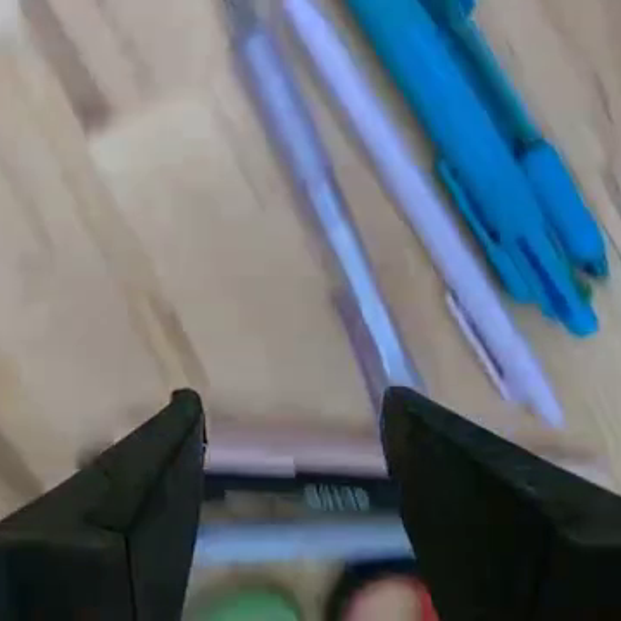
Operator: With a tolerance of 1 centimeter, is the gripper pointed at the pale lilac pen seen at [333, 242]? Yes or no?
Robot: no
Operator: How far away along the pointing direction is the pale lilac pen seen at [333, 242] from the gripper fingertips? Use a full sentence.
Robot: In the pointing direction, the distance still to close between the jaws and the pale lilac pen seen at [333, 242] is 0.059 meters.
